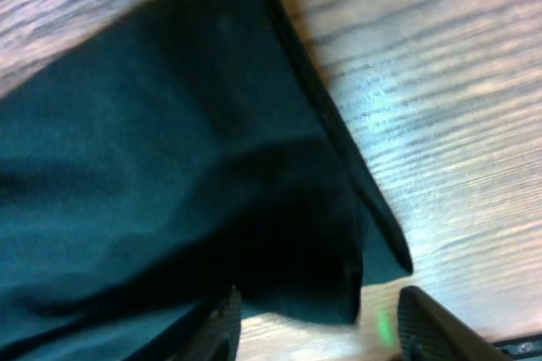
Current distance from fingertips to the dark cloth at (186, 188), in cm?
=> roughly 6.9 cm
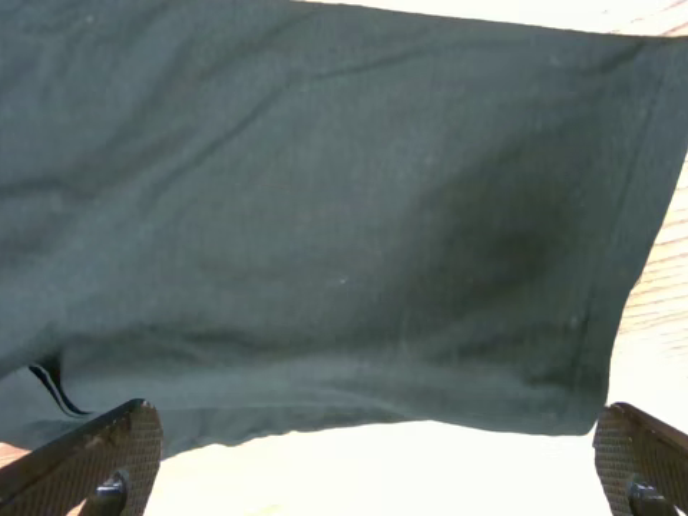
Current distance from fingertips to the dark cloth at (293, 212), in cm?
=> roughly 22.2 cm
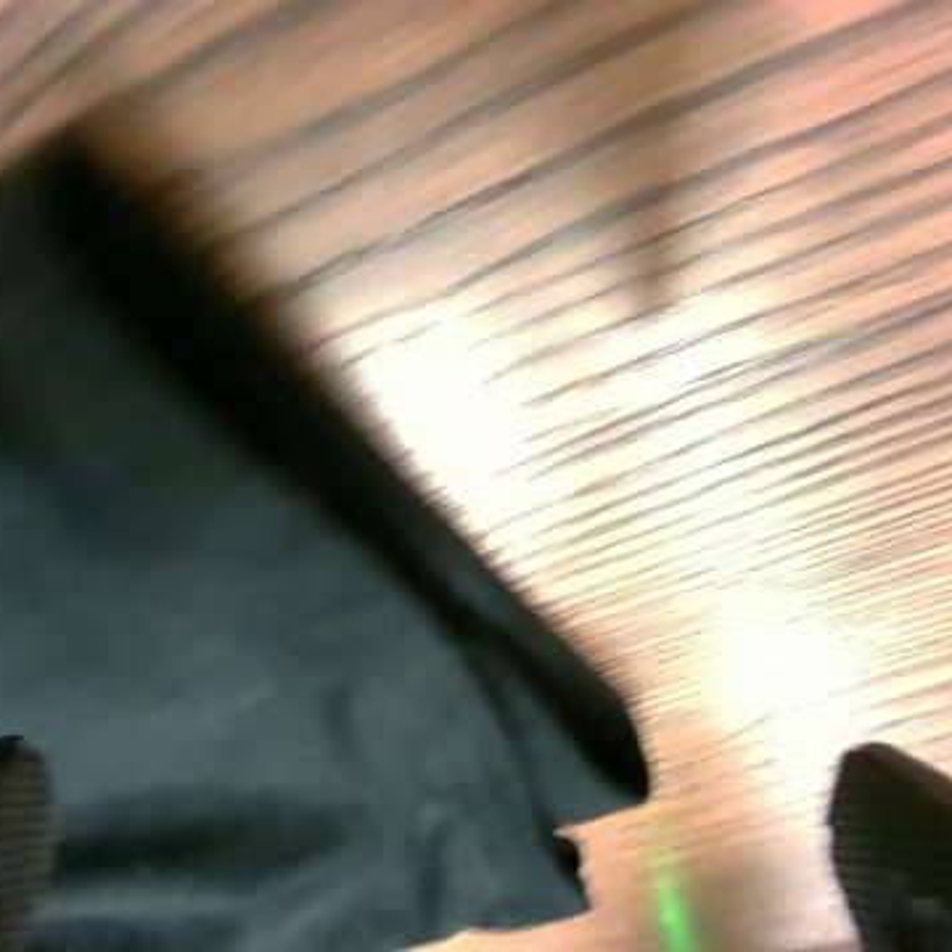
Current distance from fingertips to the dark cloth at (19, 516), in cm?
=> roughly 8.3 cm
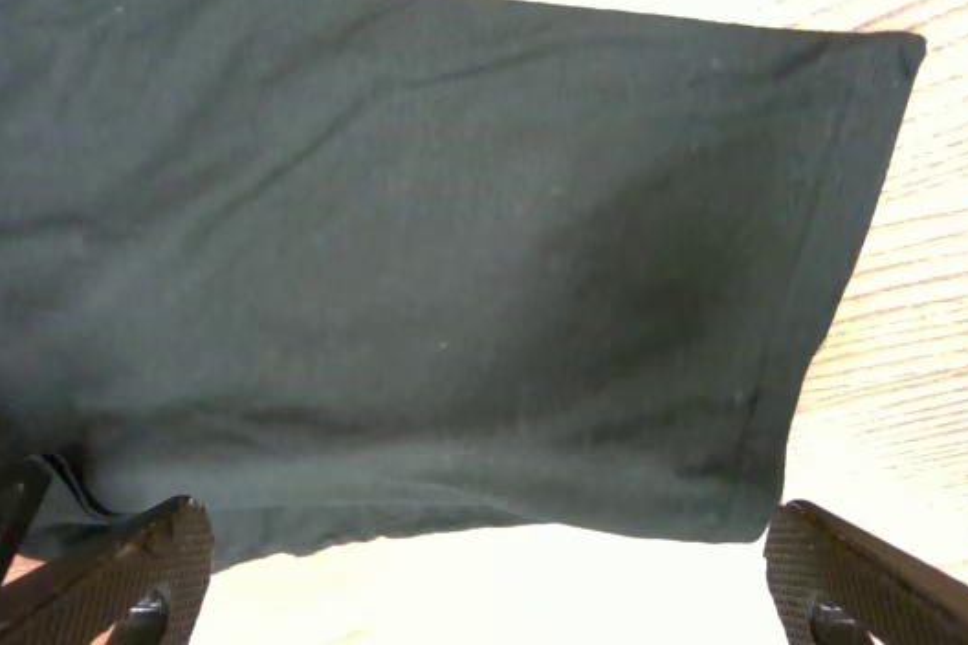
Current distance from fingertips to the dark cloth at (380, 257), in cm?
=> roughly 22.1 cm
